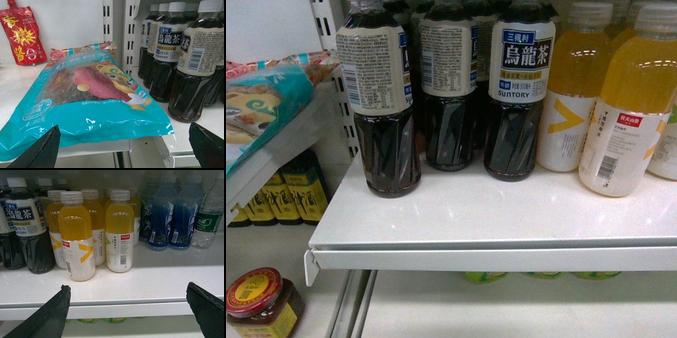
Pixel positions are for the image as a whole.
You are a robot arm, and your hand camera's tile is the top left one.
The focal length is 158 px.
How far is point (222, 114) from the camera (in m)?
0.337
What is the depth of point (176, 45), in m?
0.309
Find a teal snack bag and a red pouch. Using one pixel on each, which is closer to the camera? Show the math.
Teal snack bag: at (90, 105), depth ~ 20.6 cm
Red pouch: at (19, 35), depth ~ 43.2 cm
Comparison: 20.6 < 43.2
Answer: teal snack bag
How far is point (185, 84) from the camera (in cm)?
27.6
